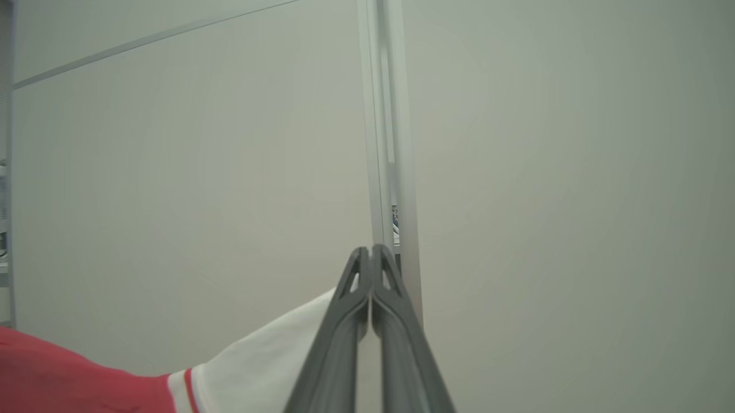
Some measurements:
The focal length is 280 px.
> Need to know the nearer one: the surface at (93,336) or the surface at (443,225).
The surface at (443,225), it seems.
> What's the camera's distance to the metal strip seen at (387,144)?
Maybe 47.5 cm.
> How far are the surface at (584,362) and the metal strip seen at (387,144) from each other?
Somewhere around 44.4 cm.
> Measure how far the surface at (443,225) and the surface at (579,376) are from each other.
I'd say 29.3 cm.
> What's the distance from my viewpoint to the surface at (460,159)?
45.5 cm or so.
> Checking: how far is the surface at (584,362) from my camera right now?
Estimated at 39.6 cm.
